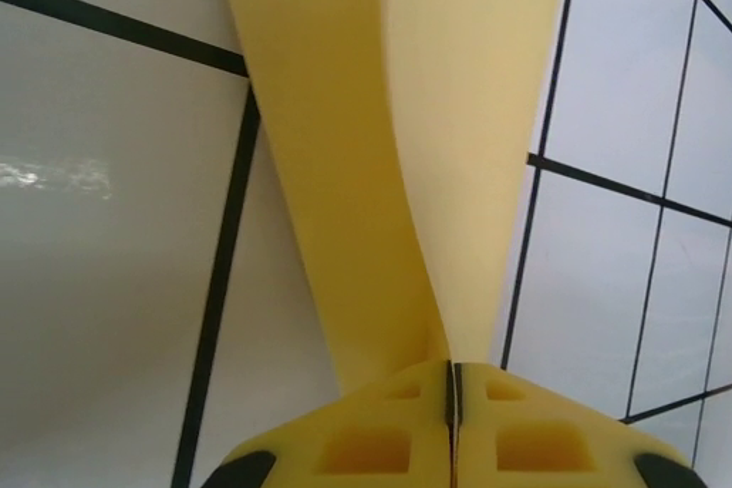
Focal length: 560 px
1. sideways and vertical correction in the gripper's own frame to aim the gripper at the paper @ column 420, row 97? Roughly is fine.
1 centimeter to the left / 3 centimeters up
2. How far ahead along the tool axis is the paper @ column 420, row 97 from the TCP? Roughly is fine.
~7 centimeters
